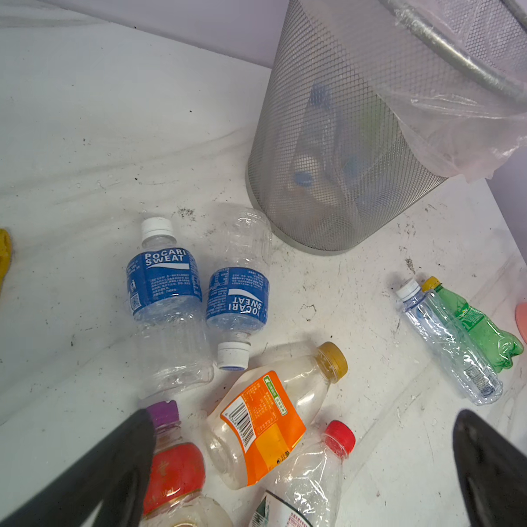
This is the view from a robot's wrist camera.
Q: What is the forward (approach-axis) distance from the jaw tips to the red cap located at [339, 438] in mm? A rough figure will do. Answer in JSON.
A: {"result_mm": 132}
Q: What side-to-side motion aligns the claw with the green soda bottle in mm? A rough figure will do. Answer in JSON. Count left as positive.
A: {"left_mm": -273}
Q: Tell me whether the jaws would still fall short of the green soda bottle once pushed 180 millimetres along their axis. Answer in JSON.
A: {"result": true}
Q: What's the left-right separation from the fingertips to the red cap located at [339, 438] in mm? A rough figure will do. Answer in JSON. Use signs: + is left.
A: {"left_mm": -35}
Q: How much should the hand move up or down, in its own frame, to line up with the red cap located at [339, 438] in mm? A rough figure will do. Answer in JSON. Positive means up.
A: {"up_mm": -200}
